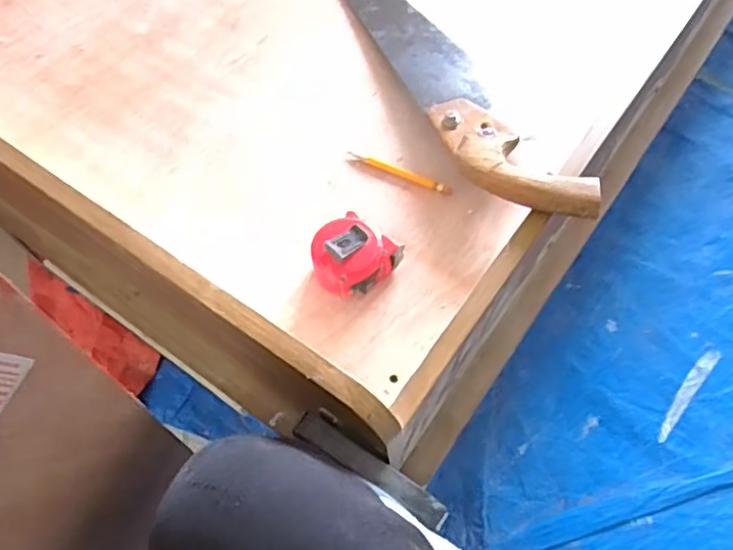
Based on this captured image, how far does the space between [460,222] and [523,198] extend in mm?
66

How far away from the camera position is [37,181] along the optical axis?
503mm

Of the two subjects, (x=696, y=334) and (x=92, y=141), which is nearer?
(x=92, y=141)

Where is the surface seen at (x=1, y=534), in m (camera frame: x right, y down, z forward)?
(-0.185, 0.131, 0.311)

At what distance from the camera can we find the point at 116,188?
0.585m

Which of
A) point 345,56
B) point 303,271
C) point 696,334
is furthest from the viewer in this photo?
point 696,334

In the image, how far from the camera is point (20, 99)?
0.646 meters

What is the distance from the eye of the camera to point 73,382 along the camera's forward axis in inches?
11.98

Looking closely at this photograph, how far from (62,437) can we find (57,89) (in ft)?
1.538

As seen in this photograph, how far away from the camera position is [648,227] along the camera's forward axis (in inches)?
38.17

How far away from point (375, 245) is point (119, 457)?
9.67 inches

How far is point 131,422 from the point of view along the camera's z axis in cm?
40.1

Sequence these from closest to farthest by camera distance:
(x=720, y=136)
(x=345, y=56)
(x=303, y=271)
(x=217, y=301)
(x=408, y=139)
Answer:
(x=217, y=301)
(x=303, y=271)
(x=408, y=139)
(x=345, y=56)
(x=720, y=136)

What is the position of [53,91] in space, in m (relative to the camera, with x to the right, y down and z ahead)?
(-0.329, -0.193, 0.655)

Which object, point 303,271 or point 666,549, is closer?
point 303,271

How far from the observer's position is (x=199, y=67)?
658mm

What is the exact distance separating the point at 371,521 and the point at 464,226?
11.01 inches

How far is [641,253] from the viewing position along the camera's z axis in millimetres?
953

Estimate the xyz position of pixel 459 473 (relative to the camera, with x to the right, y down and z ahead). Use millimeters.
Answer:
(123, 263, 792)

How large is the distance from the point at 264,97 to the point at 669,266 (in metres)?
0.676

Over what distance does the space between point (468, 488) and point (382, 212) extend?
0.423 meters

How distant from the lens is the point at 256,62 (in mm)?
663
